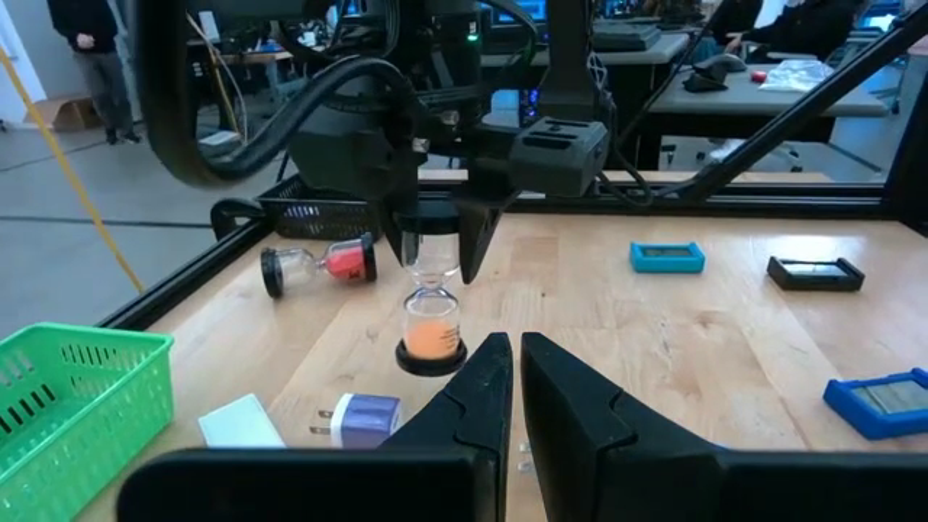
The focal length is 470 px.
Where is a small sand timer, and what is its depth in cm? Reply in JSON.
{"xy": [429, 350], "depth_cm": 29.2}
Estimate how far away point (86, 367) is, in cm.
30.5
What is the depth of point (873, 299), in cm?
38.5
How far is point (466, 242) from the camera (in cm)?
26.2
